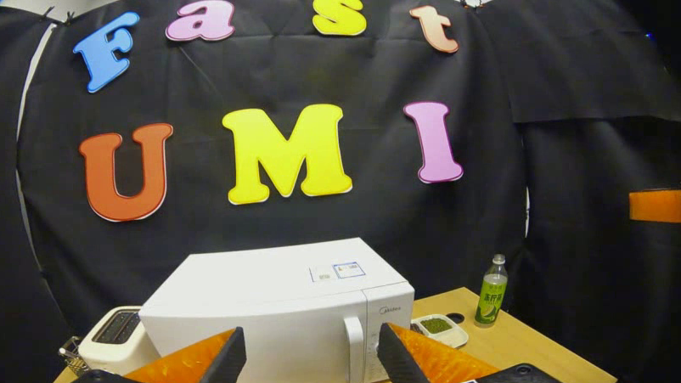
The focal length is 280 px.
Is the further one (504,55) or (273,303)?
(504,55)

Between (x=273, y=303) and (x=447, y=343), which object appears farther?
(x=447, y=343)

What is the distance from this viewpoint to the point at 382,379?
0.366 meters

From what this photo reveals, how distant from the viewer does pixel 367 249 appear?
51.7cm

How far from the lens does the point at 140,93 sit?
59.2cm

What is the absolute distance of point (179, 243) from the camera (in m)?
0.642

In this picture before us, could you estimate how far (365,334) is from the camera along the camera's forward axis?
33.8cm

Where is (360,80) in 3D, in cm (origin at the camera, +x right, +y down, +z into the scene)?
(7.1, -41.0, 81.4)

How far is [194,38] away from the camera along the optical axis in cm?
63.5

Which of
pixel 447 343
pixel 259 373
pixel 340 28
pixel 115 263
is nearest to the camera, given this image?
pixel 259 373

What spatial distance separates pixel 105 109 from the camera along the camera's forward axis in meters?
0.544

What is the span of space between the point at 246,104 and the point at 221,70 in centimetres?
15.2

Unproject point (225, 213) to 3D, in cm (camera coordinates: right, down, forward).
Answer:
(-31.6, 6.5, 69.7)

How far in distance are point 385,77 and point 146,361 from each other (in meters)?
1.039

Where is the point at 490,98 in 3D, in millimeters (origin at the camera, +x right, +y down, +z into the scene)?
(569, -405, 861)

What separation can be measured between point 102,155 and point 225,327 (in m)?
0.668

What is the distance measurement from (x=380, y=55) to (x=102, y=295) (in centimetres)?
126.6

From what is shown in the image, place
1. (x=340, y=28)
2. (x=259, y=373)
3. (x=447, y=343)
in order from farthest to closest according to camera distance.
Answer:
(x=340, y=28) → (x=447, y=343) → (x=259, y=373)

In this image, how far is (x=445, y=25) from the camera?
2.823 ft

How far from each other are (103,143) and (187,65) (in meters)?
0.361

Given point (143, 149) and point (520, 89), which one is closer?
point (143, 149)

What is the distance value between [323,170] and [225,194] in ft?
0.945

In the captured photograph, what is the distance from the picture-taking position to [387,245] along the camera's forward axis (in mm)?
795
